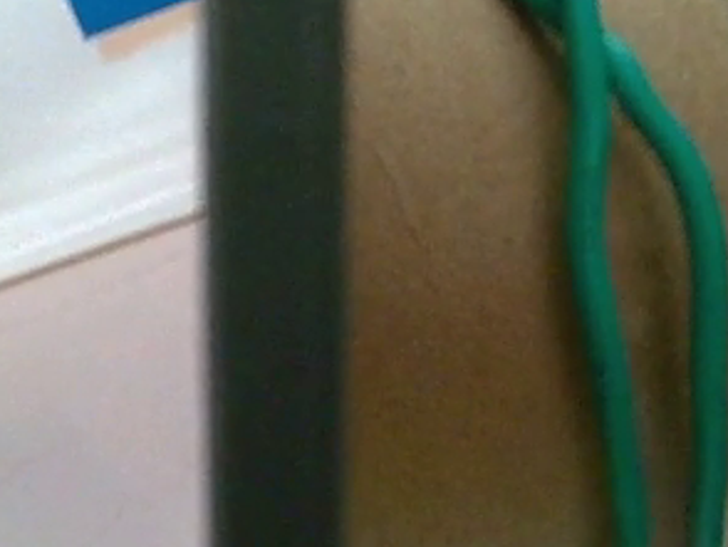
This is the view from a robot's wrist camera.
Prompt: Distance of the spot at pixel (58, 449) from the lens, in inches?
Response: 19.0 inches

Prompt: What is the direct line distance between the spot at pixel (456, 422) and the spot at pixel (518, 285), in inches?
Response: 0.5 inches

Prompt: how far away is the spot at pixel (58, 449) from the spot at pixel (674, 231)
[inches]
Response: 17.6 inches

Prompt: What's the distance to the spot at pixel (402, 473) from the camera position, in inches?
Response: 3.3 inches

